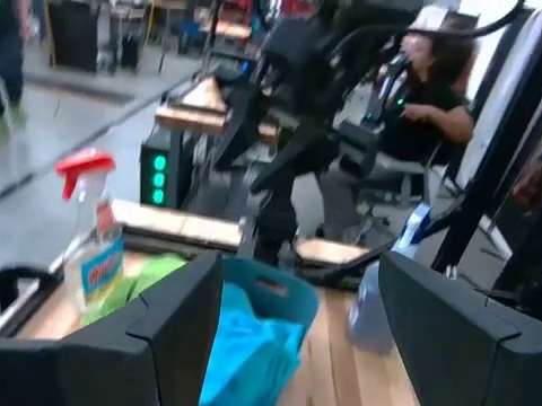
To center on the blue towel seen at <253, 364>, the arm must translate left.
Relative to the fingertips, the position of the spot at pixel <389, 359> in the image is lower.
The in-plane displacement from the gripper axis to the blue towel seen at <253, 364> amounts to 3.5cm to the left and 28.7cm down.
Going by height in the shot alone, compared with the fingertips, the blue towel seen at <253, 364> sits lower.
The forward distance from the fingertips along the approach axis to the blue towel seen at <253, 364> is 26.4cm.
